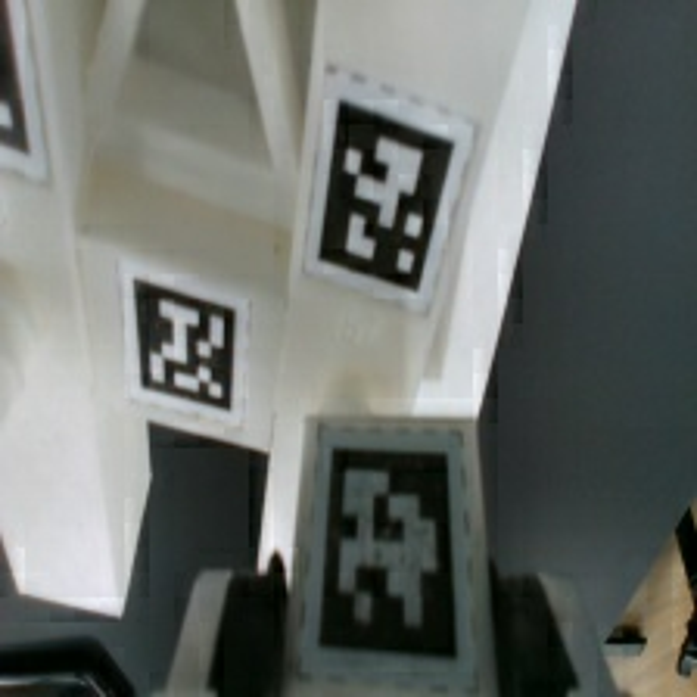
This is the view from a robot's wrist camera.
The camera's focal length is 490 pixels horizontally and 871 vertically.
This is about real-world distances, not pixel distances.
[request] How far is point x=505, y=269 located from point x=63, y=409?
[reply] 146 millimeters
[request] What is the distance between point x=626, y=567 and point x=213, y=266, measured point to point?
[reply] 333 millimeters
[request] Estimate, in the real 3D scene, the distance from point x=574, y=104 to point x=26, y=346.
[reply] 183 millimeters
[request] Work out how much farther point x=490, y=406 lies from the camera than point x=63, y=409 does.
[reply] 148 millimeters
